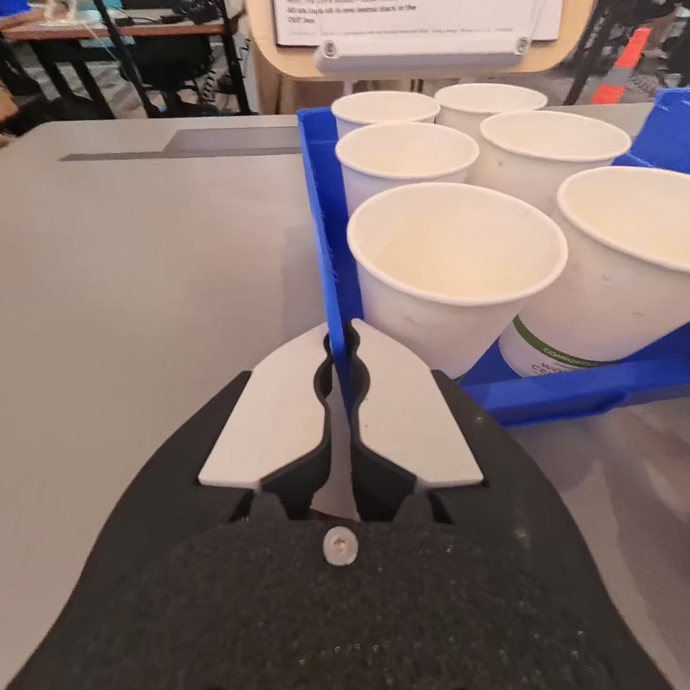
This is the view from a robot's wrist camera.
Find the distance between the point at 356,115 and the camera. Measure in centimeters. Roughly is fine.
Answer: 24 centimeters.
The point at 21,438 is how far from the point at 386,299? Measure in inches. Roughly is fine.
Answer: 10 inches.
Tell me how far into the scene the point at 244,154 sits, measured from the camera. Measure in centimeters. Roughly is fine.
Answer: 46 centimeters.
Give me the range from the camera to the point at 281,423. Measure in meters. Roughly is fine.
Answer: 0.08 meters.
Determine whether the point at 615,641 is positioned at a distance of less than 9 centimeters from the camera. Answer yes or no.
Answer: Yes.
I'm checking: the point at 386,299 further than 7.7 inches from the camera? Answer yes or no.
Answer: No.
